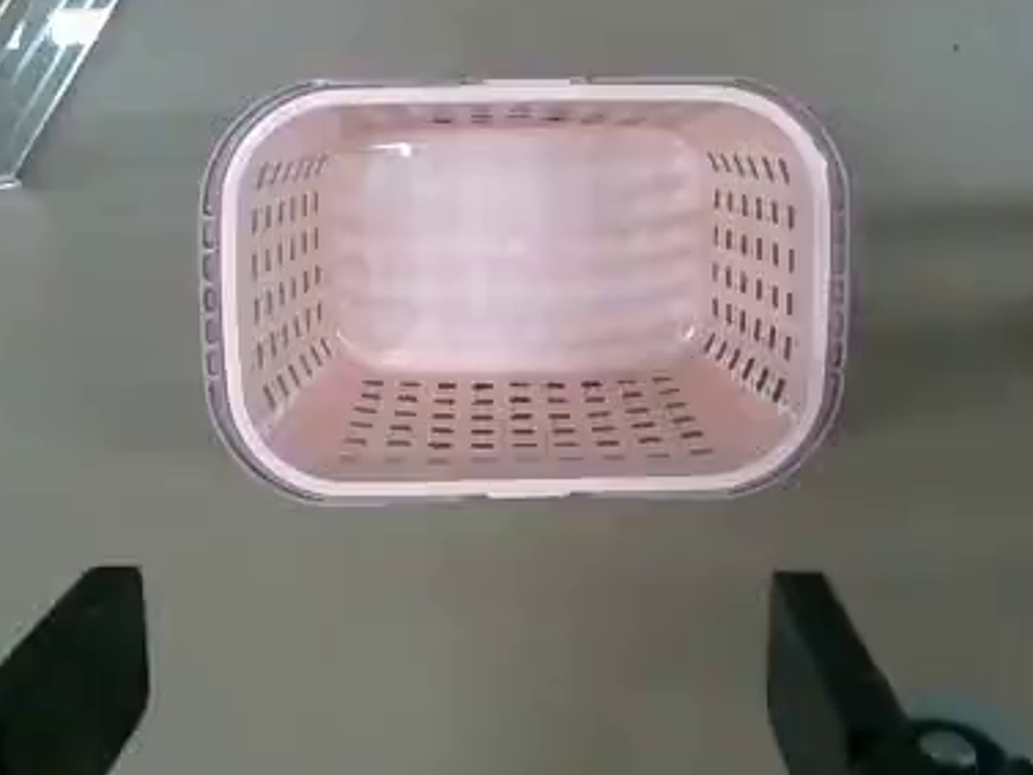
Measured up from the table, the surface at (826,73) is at 0.0 centimeters.
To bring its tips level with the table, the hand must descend 51.3 centimeters.
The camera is 66.2 centimeters above the table.
